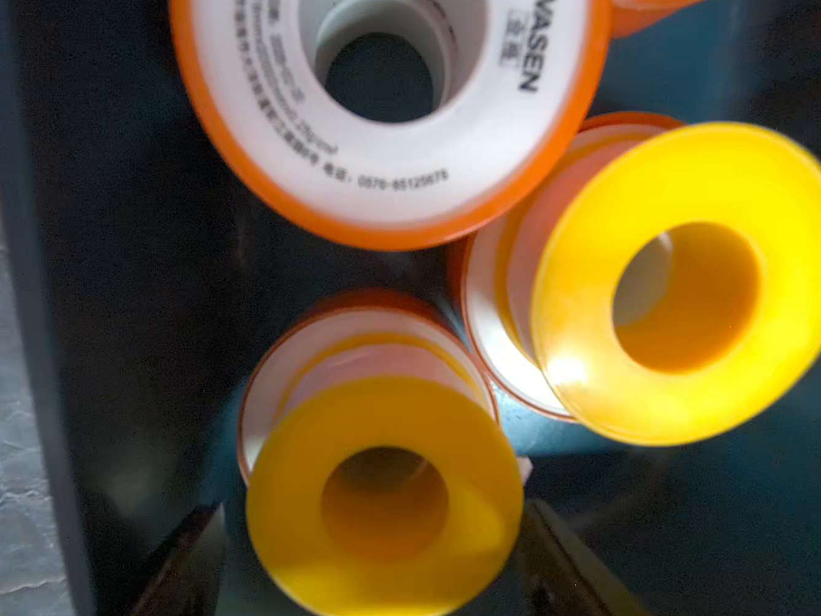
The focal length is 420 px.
In the gripper's forward direction, the gap from the tips to the orange roll @ column 389, row 190 measures 8 mm.
The planar move that aligns the end effector with the orange roll @ column 389, row 190 is 3 mm to the right and 70 mm up.
The vertical component of the top yellow roll @ column 384, row 586's offset from the gripper axis, in the wrist image, is 8 mm down.
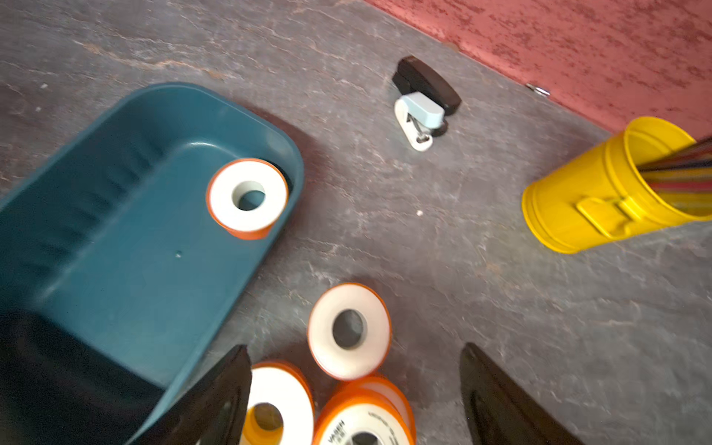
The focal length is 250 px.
In the gripper's forward direction, the gap from the tips to the stapler @ column 424, row 100 measures 259 mm.
The planar move that aligns the end effector with the pen cup @ column 590, row 193 is 224 mm to the right and 2 mm up.
The vertical component of the stapler @ column 424, row 100's offset from the gripper axis, in the wrist image, is 71 mm up.
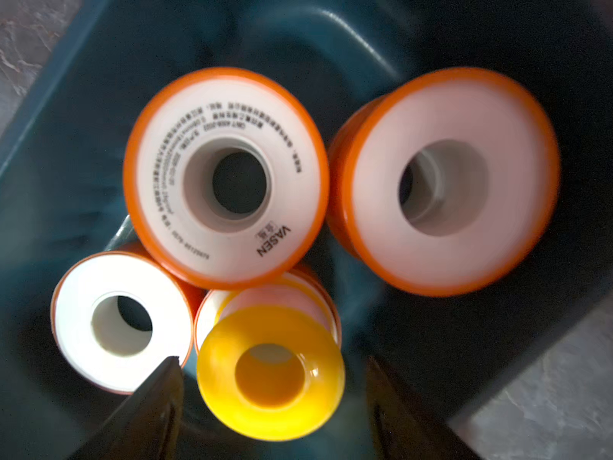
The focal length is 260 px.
In the gripper's forward direction, the gap from the tips to the orange-sided tape roll @ column 237, row 242 measures 17 mm.
The planar move that aligns the end effector with the orange-sided tape roll @ column 237, row 242 is 12 mm to the left and 42 mm up.
